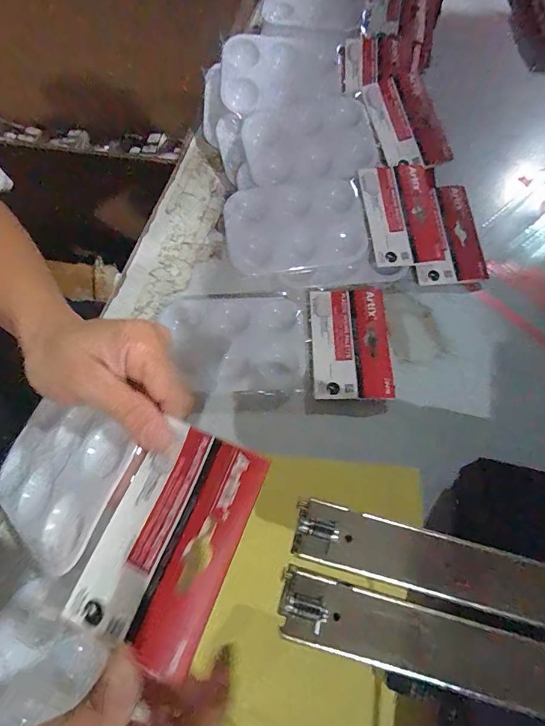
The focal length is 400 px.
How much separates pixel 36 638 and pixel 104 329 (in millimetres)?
203

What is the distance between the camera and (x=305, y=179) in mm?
376

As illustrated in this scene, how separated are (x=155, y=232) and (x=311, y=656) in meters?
0.374

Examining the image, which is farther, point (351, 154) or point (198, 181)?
point (198, 181)

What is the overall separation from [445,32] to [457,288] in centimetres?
47.8

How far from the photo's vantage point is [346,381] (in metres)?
0.322

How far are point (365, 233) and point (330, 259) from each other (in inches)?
1.61

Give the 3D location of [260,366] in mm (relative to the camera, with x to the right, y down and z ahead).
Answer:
(-10, 3, 326)

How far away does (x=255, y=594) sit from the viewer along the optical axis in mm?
267

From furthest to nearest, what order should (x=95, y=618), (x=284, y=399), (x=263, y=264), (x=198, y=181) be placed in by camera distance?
(x=198, y=181)
(x=263, y=264)
(x=284, y=399)
(x=95, y=618)

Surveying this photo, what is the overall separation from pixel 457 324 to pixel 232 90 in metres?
0.326

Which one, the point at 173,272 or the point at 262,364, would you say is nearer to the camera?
the point at 262,364

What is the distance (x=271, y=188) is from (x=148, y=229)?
13.0 centimetres

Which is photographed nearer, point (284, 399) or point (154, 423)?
point (154, 423)

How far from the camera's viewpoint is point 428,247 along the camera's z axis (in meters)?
0.362

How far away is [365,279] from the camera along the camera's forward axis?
0.358 meters

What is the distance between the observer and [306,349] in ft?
1.088

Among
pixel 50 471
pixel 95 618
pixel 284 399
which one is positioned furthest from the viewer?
pixel 284 399

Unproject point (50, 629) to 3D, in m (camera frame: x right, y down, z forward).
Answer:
(-0.141, 0.170, 0.256)

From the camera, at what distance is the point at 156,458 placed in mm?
202

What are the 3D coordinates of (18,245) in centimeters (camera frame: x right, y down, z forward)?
(-18.4, -8.5, 29.1)

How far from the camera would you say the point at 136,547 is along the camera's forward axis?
0.614 ft

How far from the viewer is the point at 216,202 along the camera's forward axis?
411 millimetres
